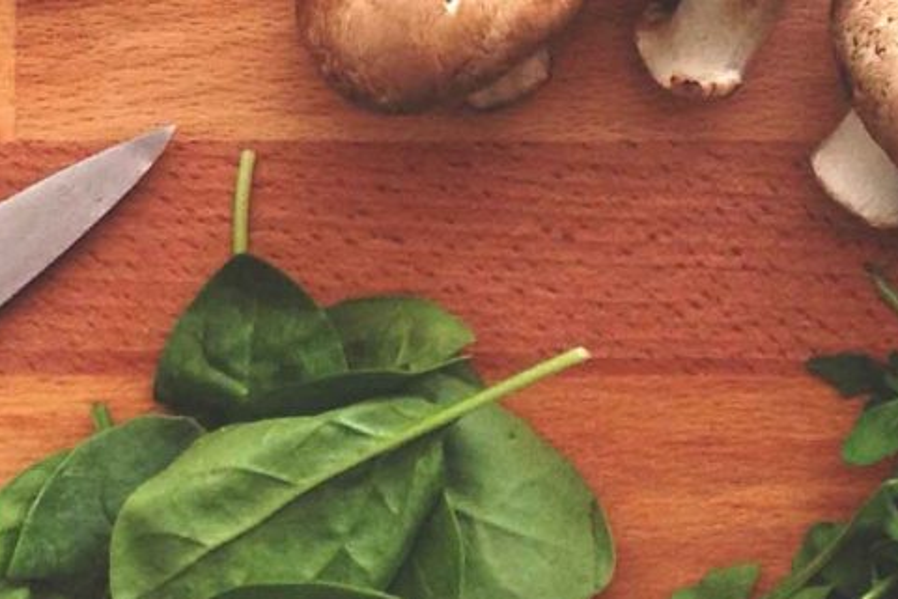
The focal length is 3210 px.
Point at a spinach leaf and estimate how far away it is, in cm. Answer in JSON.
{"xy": [94, 497], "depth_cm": 59.2}
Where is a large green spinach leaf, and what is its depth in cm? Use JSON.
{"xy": [245, 344], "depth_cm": 59.5}
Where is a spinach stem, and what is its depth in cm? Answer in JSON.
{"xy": [510, 385], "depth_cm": 58.5}
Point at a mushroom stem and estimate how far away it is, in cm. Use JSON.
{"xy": [865, 176], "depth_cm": 60.3}
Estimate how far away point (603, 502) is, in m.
0.62
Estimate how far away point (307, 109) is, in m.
0.62
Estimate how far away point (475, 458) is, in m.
0.60
